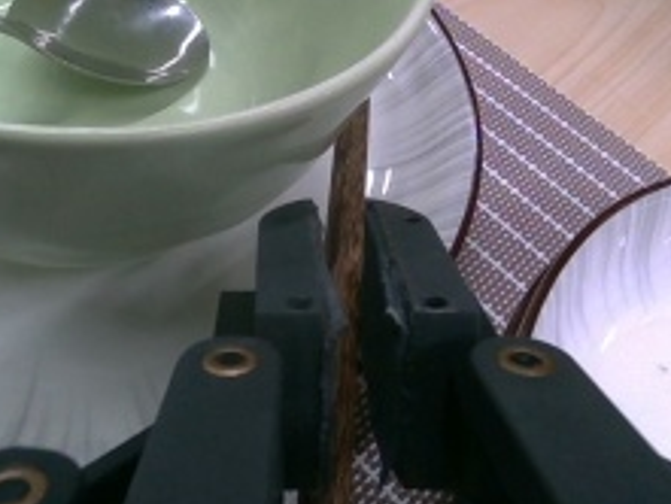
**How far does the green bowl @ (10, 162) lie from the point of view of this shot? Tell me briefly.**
Close to 0.073 m.

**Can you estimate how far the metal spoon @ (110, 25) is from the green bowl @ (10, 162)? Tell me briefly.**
Roughly 0.093 m in a straight line.

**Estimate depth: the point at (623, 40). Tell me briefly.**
Close to 0.251 m.

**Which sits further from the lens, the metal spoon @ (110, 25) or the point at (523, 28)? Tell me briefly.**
The point at (523, 28), by depth.

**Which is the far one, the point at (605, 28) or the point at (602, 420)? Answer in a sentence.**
I'd go with the point at (605, 28).

